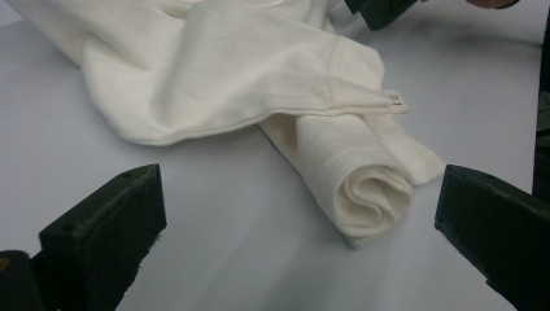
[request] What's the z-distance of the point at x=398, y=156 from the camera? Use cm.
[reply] 18.3
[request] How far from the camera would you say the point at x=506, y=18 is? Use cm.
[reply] 31.7
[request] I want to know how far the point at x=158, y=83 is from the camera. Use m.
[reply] 0.183
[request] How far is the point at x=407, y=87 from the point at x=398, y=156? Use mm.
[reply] 75
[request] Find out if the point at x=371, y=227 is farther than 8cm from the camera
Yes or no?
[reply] yes
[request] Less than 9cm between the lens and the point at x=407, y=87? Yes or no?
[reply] no
